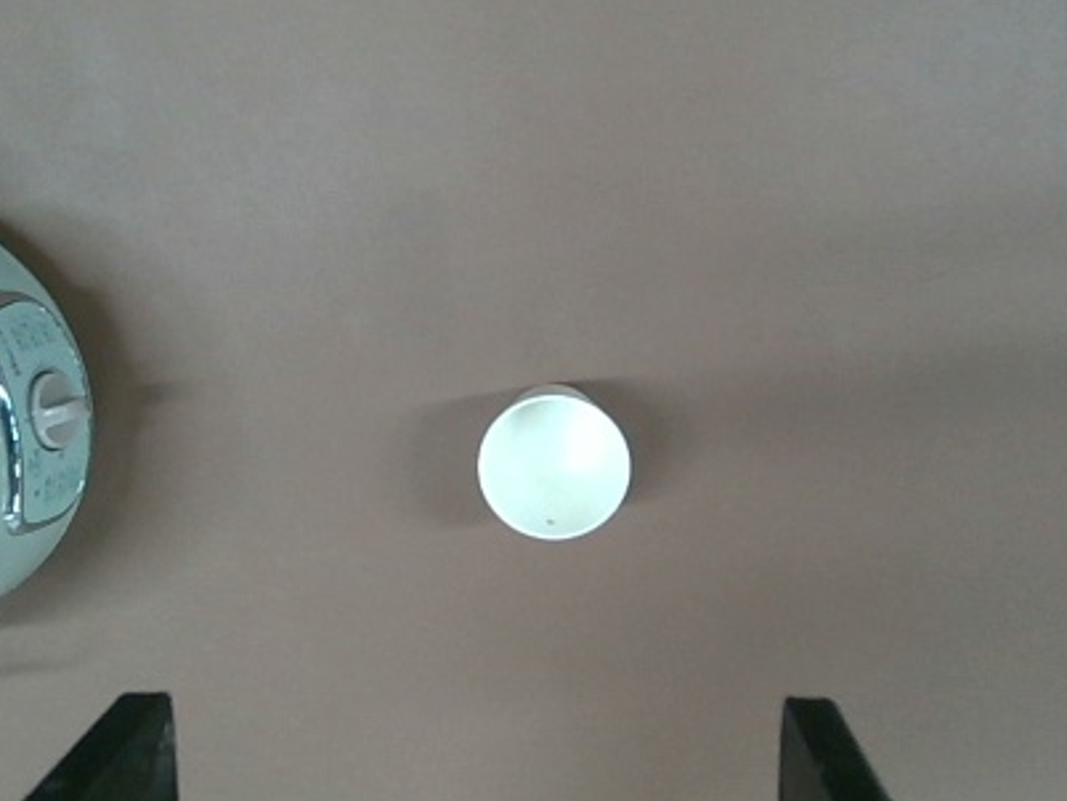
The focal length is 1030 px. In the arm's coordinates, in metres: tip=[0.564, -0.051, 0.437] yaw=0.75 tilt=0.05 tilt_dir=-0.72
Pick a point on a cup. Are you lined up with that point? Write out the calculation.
Cup: at (553, 457)
Spot straight below the gripper: (521, 370)
Gap right in the image ≈ 0.017 m
Gap up in the image ≈ -0.035 m
Image right, in the arm's axes = (cos(yaw), sin(yaw)) = (cos(0.75), sin(0.75)) = (0.732, 0.682)
Image up, in the arm's axes = (-sin(yaw), cos(yaw)) = (-0.682, 0.732)
Move = gap right × image right + gap up × image up = 0.017 × (0.732, 0.682) + (-0.035) × (-0.682, 0.732) = (0.036, -0.014) m
Target = tip + move = (0.564, -0.051) + (0.036, -0.014) = (0.600, -0.065) m
Distance to move = √(0.036² + (-0.014)²) = 0.039 m
Lined up (within 0.02 m)? 0.039 ≥ 0.02, so no
